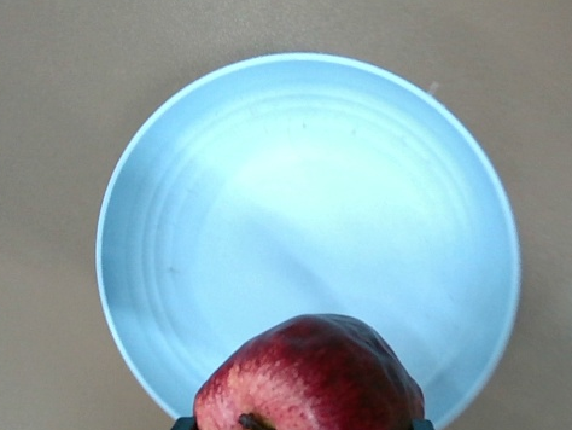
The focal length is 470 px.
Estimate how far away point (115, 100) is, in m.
0.234
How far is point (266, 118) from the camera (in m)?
0.219
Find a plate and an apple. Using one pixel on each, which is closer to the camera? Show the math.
Plate: at (301, 182), depth ≈ 23.0 cm
Apple: at (307, 412), depth ≈ 12.7 cm
Depths: 12.7 < 23.0
Closer: apple
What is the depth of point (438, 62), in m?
0.217
